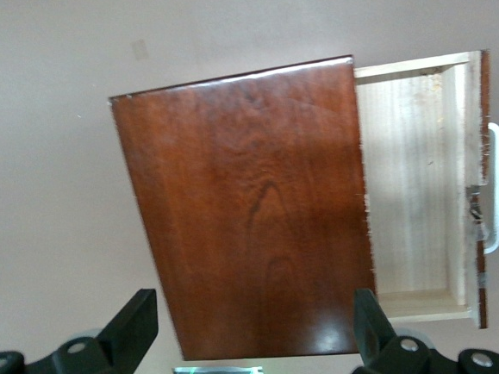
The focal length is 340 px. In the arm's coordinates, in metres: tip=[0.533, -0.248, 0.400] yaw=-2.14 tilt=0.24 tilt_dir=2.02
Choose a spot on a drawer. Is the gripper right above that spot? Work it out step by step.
Drawer: pixel (415, 184)
Spot straight below the gripper: (290, 176)
Gap right in the picture: about 0.153 m
Gap up in the picture: about -0.037 m
Picture right, in the arm's axes = (cos(yaw), sin(yaw)) = (cos(-2.14), sin(-2.14)) = (-0.539, -0.842)
Picture up, in the arm's axes = (-sin(yaw), cos(yaw)) = (0.842, -0.539)
Move = gap right * picture right + gap up * picture up = 0.153 * (-0.539, -0.842) + (-0.037) * (0.842, -0.539) = (-0.114, -0.109) m
Target = tip + move = (0.533, -0.248) + (-0.114, -0.109) = (0.419, -0.357) m
Length of the move = sqrt((-0.114)^2 + (-0.109)^2) = 0.158 m
Lined up (within 0.02 m)? 0.158 >= 0.02, so no
